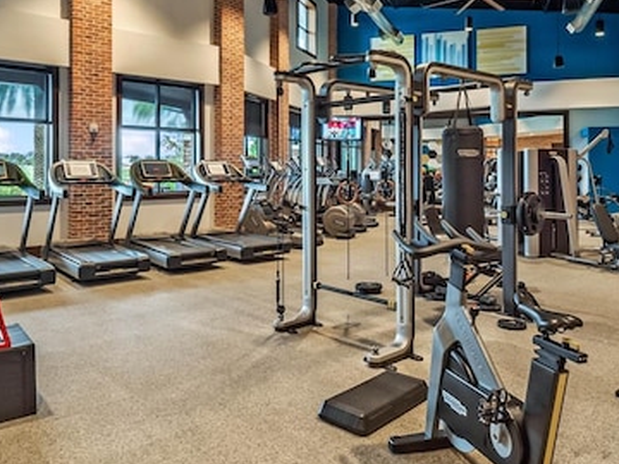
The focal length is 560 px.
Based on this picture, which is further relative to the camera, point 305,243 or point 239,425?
point 305,243

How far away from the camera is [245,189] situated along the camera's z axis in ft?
35.6

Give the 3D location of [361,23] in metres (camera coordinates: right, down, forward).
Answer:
(1.55, -6.15, 16.02)

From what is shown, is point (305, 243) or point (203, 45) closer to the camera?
point (305, 243)

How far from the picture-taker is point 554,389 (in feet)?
6.74

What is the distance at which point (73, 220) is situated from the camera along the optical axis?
8.55 m

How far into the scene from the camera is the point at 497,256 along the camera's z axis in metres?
4.28

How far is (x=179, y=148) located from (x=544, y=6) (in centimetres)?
1030

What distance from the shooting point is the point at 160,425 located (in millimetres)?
3179

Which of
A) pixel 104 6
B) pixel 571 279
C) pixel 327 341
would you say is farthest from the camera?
pixel 104 6

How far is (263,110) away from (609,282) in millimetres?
7916

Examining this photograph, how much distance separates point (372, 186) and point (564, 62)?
20.2 feet

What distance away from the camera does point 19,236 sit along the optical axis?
8159 millimetres

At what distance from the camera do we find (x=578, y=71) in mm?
14037

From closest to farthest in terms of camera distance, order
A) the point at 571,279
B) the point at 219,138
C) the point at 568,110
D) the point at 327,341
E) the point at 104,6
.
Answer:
the point at 327,341 → the point at 571,279 → the point at 104,6 → the point at 219,138 → the point at 568,110

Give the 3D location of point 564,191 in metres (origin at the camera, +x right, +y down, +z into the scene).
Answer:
(3.94, -0.63, 8.52)

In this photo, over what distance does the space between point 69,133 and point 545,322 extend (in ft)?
26.1

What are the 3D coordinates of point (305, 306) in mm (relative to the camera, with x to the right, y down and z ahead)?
(-33, 644, 4971)

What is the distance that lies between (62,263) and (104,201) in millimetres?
1834

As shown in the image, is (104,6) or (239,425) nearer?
(239,425)

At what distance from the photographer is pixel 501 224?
522cm

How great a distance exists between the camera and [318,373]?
12.9ft

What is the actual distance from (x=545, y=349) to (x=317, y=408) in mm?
1633
